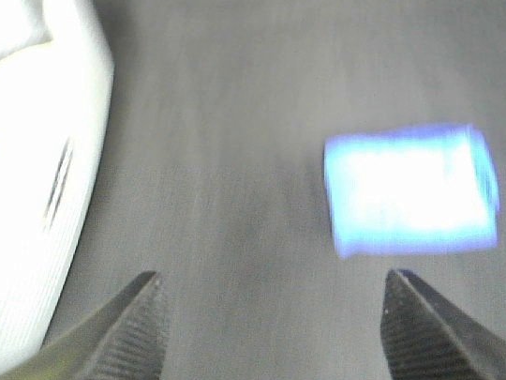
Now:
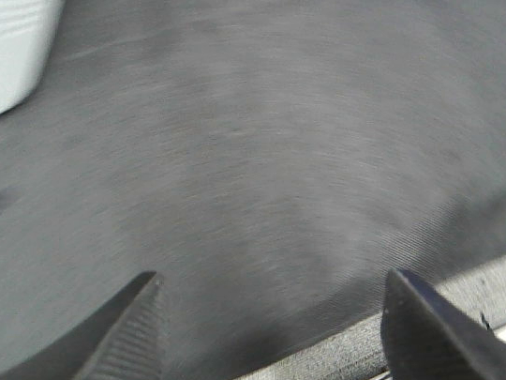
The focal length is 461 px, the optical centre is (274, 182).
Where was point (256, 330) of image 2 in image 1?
out of view
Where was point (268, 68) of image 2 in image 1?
[254, 342]
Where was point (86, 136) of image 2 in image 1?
out of view
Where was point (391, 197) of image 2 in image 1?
out of view
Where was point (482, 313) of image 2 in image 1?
out of view
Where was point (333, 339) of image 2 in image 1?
out of view
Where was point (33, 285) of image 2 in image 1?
out of view
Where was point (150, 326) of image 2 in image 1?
on the gripper
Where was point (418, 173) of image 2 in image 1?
out of view
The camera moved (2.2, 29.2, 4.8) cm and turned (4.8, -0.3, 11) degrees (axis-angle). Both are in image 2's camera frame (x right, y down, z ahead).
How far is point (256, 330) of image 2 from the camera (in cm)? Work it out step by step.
Match in image 1: out of view, so can't triangulate
Depth by eye ≈ 31.9 cm
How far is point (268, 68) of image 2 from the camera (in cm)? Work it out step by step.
Match in image 1: (254, 342)
Lens distortion: small
With the camera's turn undone = (254, 342) rotated by (-4.8, 0.3, -11) degrees = (291, 387)
Shift in y = 387 - 68 = 319 px
Pixels from centre = 387 - 182 = 205 px
Depth = (focal length × move down - pixels from centre × move ahead) / shift = (461 × 29.2 - 205 × 4.8) / 319 = (13461.2 - 984) / 319 = 12477.2 / 319 = 39.1 cm
